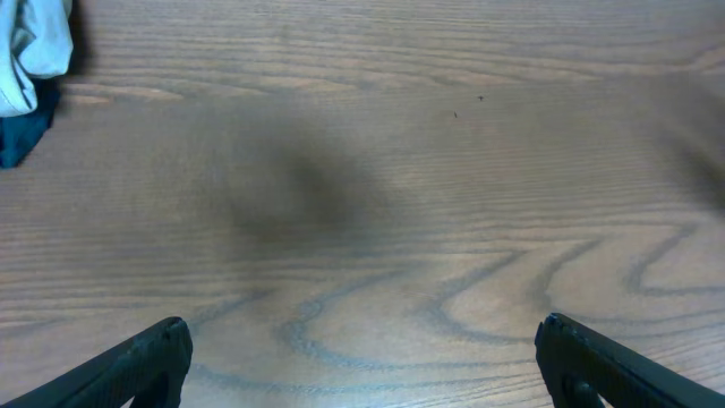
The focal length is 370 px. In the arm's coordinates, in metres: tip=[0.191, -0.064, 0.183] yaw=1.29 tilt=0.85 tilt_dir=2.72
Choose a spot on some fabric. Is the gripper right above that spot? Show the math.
Fabric: at (36, 44)
Going straight down, the gripper lands at: (321, 347)
Offset right in the picture: about -0.229 m
Offset up in the picture: about 0.211 m
Picture right, in the arm's axes = (cos(yaw), sin(yaw)) = (cos(1.29), sin(1.29)) = (0.277, 0.961)
Picture up, in the arm's axes = (-sin(yaw), cos(yaw)) = (-0.961, 0.277)
Move = offset right * picture right + offset up * picture up = -0.229 * (0.277, 0.961) + 0.211 * (-0.961, 0.277) = (-0.266, -0.162) m
New position = tip + move = (0.191, -0.064) + (-0.266, -0.162) = (-0.075, -0.226) m
Distance to move = sqrt((-0.266)^2 + (-0.162)^2) = 0.311 m
Lined up (within 0.02 m)? 0.311 >= 0.02, so no
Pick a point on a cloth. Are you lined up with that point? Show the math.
Cloth: at (24, 128)
Going straight down, the gripper lands at: (321, 347)
Offset right in the picture: about -0.240 m
Offset up in the picture: about 0.155 m
Picture right, in the arm's axes = (cos(yaw), sin(yaw)) = (cos(1.29), sin(1.29)) = (0.277, 0.961)
Picture up, in the arm's axes = (-sin(yaw), cos(yaw)) = (-0.961, 0.277)
Move = offset right * picture right + offset up * picture up = -0.240 * (0.277, 0.961) + 0.155 * (-0.961, 0.277) = (-0.215, -0.188) m
New position = tip + move = (0.191, -0.064) + (-0.215, -0.188) = (-0.024, -0.252) m
Distance to move = sqrt((-0.215)^2 + (-0.188)^2) = 0.286 m
Lined up (within 0.02 m)? 0.286 >= 0.02, so no
